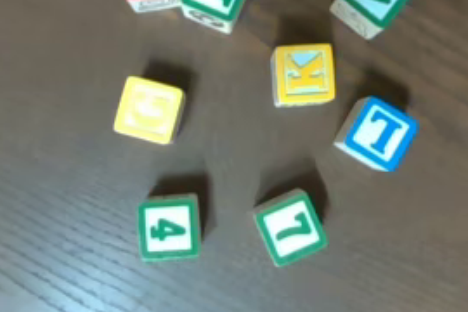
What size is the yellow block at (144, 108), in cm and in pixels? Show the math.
Actual size ≈ 3.2 cm
Edge pixels: (119, 102), (178, 118)
Size in the image = √((178 - 119)² + (118 - 102)²) = 61 px
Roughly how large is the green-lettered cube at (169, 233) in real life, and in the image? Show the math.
Actual size ≈ 3.2 cm
Edge pixels: (169, 196), (169, 259)
Size in the image = 259 - 196 = 63 px
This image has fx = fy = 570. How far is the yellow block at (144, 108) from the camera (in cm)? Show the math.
Depth = focal length × actual size / size in the image = 570 × 3.2 / 61 = 29.9 cm
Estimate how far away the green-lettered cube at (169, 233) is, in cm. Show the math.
Depth = focal length × actual size / size in the image = 570 × 3.2 / 63 = 29.0 cm
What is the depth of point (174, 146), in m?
0.323
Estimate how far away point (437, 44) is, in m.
0.329
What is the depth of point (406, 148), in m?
0.295
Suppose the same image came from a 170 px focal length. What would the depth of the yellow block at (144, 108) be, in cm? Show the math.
Depth = focal length × actual size / size in the image = 170 × 3.2 / 61 = 8.9 cm
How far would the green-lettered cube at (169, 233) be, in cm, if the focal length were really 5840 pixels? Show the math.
Depth = focal length × actual size / size in the image = 5840 × 3.2 / 63 = 296.6 cm
